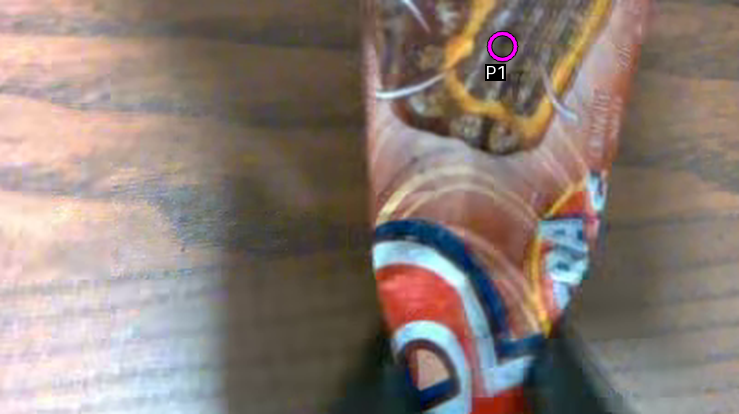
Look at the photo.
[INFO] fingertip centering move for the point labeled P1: Right 0.6 cm and up 5.0 cm.
